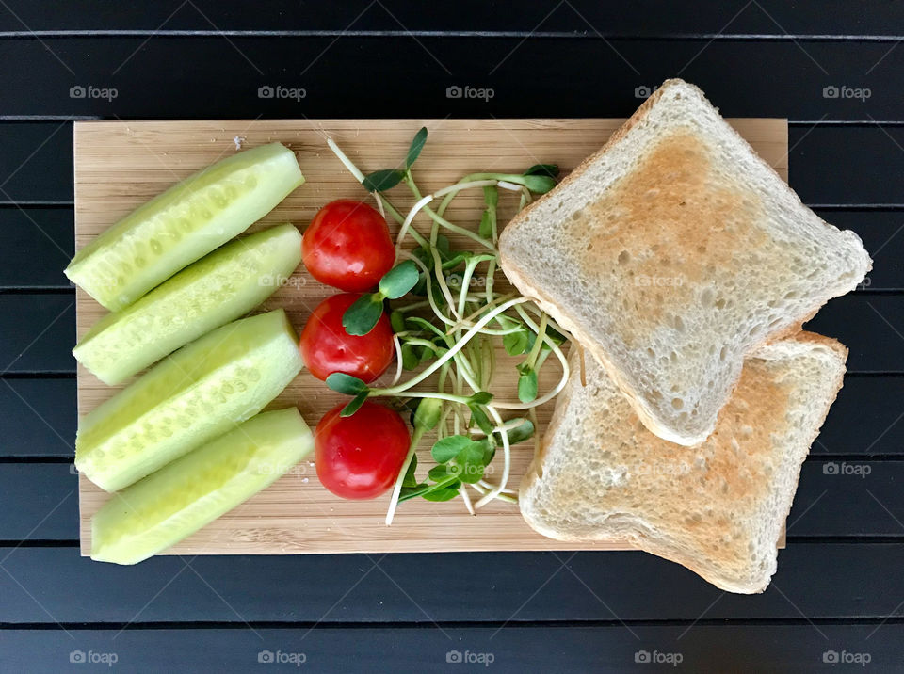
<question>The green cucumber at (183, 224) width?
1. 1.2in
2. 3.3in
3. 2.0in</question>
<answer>1</answer>
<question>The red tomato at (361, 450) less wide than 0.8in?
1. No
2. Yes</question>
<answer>1</answer>
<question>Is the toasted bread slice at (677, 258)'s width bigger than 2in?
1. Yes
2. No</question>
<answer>1</answer>
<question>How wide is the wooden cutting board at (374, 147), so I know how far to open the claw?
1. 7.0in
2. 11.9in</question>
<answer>1</answer>
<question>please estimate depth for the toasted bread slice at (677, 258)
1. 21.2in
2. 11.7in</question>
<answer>2</answer>
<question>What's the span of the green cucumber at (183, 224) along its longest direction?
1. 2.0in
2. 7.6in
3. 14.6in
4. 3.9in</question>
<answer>4</answer>
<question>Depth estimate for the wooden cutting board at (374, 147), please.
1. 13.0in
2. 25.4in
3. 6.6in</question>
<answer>1</answer>
